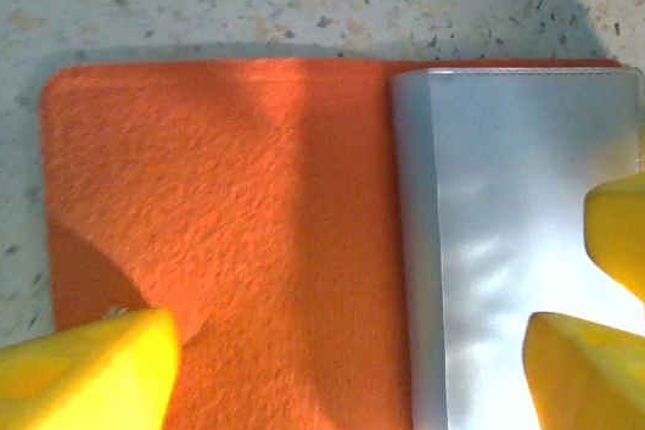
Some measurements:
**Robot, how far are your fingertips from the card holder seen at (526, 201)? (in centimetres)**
5.3 centimeters

